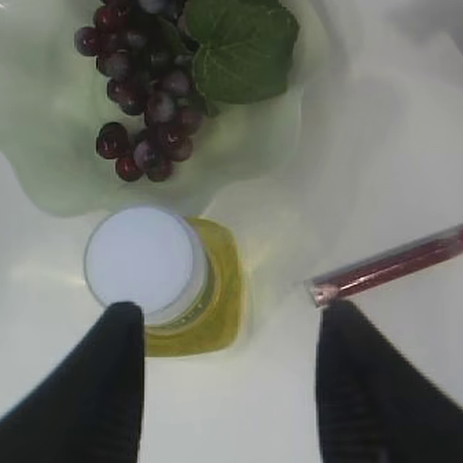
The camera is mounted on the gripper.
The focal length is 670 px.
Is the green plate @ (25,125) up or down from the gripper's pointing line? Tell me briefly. Shift down.
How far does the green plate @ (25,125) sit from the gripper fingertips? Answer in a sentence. Distance from the claw tips to the green plate @ (25,125) is estimated at 34 centimeters.
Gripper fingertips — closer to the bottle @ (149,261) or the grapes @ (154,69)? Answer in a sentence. Of the grapes @ (154,69) and the bottle @ (149,261), the fingertips are closer to the bottle.
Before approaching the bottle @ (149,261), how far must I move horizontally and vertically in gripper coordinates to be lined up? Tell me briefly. It's 3 centimeters left and 4 centimeters down.
